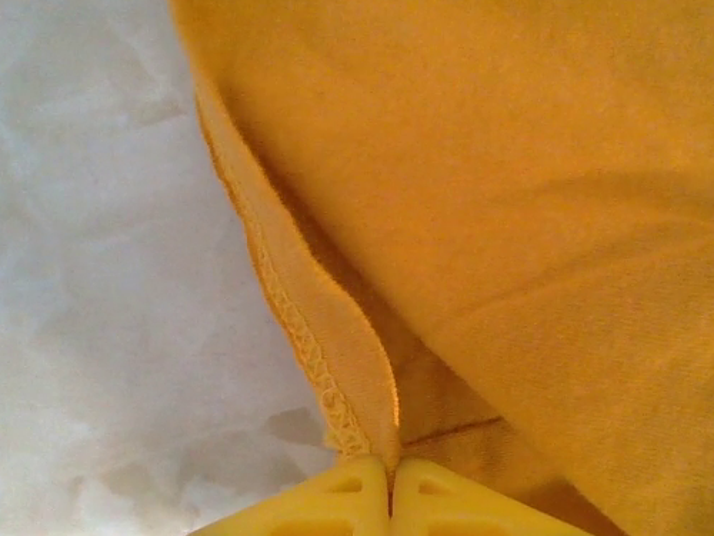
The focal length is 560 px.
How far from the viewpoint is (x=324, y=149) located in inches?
4.33

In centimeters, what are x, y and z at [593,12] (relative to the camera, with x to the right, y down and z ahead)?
(4.8, -5.2, 11.3)

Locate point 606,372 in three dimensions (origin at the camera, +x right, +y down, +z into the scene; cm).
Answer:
(5.0, 2.1, 11.0)

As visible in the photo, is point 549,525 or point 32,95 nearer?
point 549,525

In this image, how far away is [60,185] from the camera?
117mm

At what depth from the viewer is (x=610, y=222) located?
113 mm

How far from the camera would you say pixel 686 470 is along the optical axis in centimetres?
10.8

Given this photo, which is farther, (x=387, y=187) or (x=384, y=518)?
(x=387, y=187)

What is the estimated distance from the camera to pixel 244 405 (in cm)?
11.5

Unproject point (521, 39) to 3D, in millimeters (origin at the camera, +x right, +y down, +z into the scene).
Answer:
(33, -46, 112)

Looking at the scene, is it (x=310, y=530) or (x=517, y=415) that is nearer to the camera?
(x=310, y=530)

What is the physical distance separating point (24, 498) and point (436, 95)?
0.118 meters

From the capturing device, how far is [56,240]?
0.117 metres

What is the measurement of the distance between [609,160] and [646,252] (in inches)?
0.80

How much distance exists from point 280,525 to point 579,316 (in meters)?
0.071

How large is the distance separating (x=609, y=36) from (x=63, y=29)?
4.38 inches

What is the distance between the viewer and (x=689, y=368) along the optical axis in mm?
110

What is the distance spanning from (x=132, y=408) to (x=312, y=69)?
0.077 meters

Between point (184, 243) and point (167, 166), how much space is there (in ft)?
0.052

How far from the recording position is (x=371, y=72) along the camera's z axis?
0.112 metres

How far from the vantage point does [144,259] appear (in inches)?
4.58
